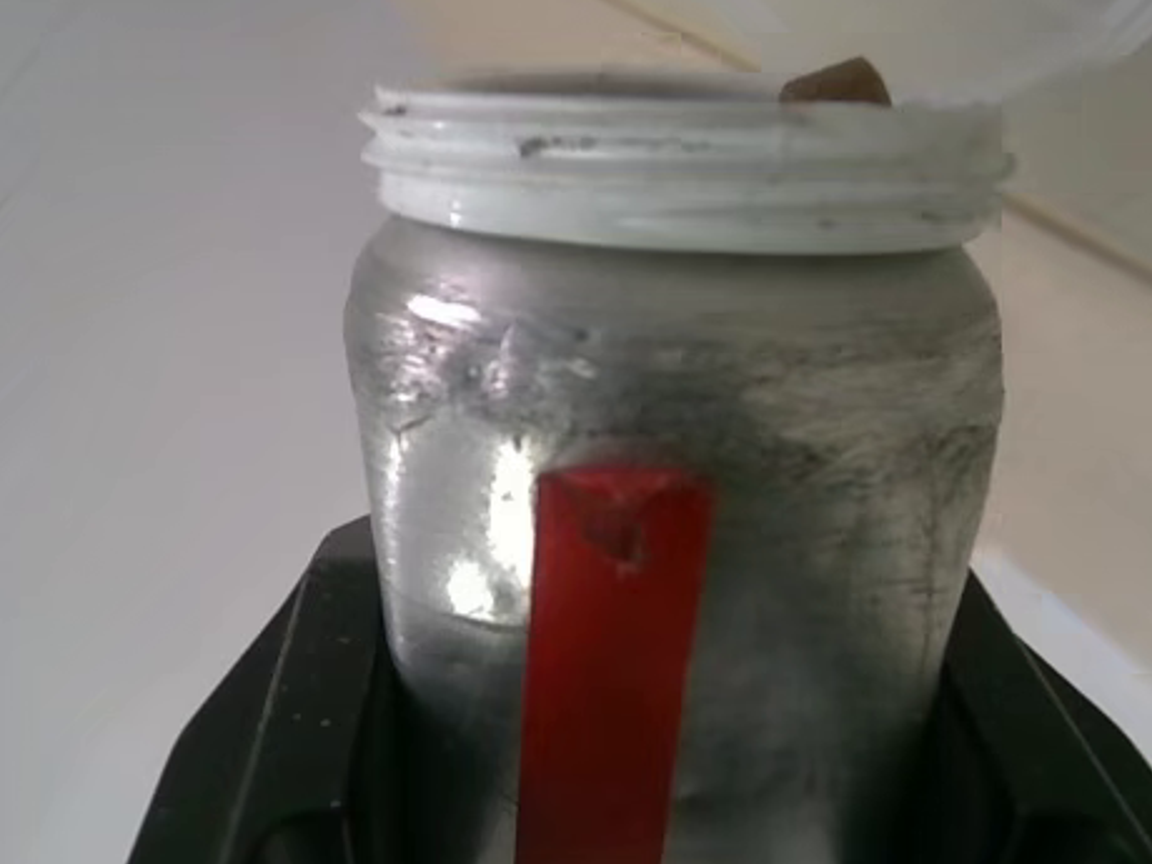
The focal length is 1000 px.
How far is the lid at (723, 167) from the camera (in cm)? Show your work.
Real size ≈ 3.8 cm
Edge pixels: (372, 142), (996, 188)
Size in pixels = √((996 − 372)² + (188 − 142)²) = 626 px
Depth = focal length × real size / size in pixels = 1000 × 3.8 / 626 = 6.1 cm
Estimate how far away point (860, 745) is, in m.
0.064
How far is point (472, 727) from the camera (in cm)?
6.4
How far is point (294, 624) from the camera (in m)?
0.071
